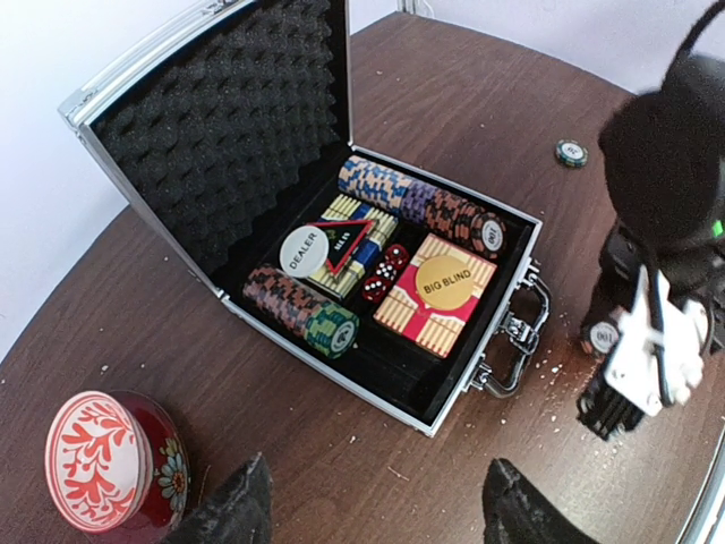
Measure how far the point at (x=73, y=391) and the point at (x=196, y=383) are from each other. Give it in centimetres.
About 17.1 centimetres.
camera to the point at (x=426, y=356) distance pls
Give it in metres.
Somewhere near 0.283 metres.
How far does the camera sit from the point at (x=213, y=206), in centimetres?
About 26.3 centimetres from the camera.
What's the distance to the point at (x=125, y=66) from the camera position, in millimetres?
Around 136 millimetres.
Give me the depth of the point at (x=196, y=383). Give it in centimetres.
I'd estimate 31.1 centimetres.
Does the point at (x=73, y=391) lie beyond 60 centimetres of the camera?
no
